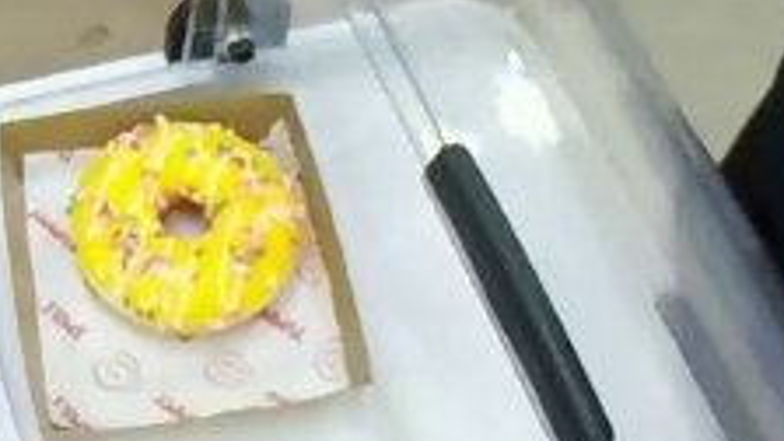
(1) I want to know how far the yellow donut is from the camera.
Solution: The depth is 494 mm.
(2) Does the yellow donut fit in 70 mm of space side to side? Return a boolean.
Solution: false
